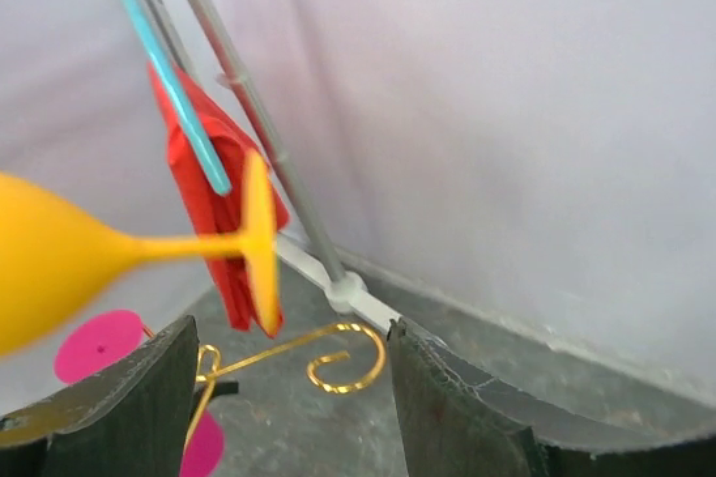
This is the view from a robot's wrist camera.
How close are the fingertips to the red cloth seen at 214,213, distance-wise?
0.290 m.
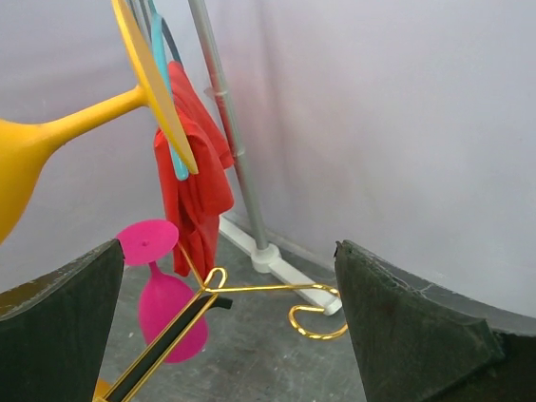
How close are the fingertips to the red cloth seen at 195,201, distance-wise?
0.297 m.
